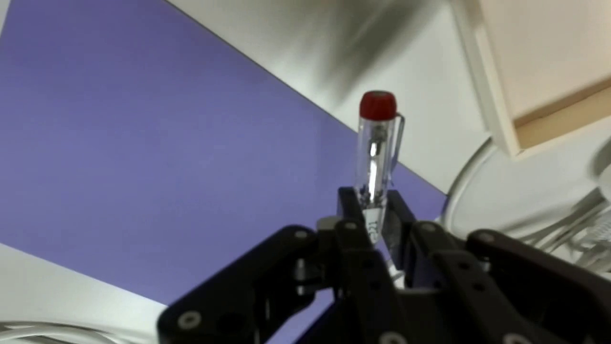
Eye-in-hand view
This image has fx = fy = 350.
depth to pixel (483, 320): 8 cm
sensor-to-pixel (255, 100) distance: 24 cm
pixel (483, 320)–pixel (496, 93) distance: 18 cm
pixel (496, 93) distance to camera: 22 cm
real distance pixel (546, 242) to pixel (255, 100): 28 cm
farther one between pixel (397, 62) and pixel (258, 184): pixel (258, 184)
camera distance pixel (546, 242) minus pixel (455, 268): 22 cm
